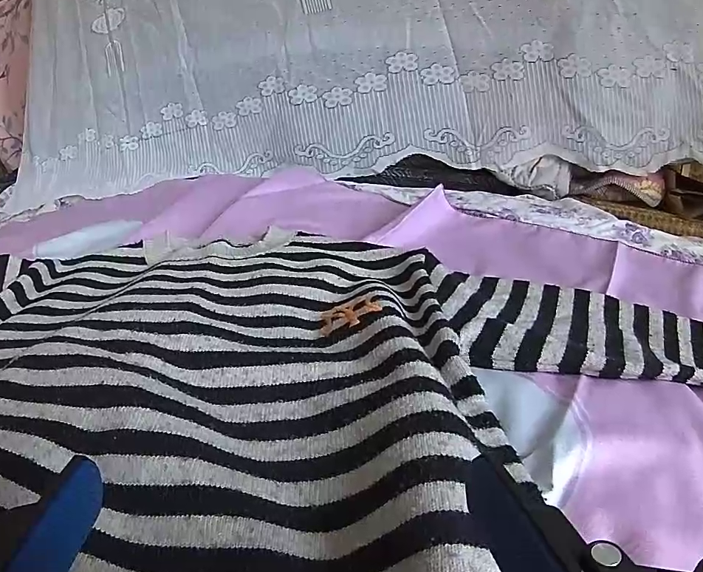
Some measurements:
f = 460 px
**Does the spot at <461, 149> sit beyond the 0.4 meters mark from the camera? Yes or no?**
Yes

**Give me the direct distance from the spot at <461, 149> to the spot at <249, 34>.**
0.416 meters

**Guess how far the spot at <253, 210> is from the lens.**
0.553 meters

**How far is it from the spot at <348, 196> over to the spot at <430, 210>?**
0.140 meters

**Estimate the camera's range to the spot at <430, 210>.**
0.521 meters

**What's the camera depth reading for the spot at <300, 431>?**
0.215 meters

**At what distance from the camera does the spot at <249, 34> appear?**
0.710 meters

